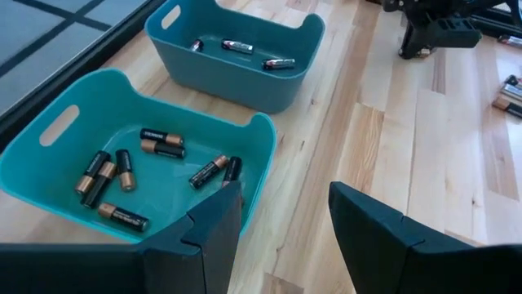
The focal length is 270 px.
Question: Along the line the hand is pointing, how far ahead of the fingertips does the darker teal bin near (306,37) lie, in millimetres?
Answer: Around 312 millimetres forward.

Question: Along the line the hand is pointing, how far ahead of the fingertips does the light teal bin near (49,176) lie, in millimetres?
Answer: Around 127 millimetres forward.

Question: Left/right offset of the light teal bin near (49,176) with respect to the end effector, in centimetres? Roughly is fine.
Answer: Should be 21 centimetres to the left.

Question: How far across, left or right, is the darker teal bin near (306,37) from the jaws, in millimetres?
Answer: For the darker teal bin near (306,37): 50 millimetres to the right.

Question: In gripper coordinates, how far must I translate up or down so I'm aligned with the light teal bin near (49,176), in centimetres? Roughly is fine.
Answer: The up/down move of the end effector in its own frame that lines it up with the light teal bin near (49,176) is 5 centimetres down.

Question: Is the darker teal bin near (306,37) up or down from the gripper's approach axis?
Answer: To aim directly at the darker teal bin near (306,37), the end effector must shift, in its own frame, up.

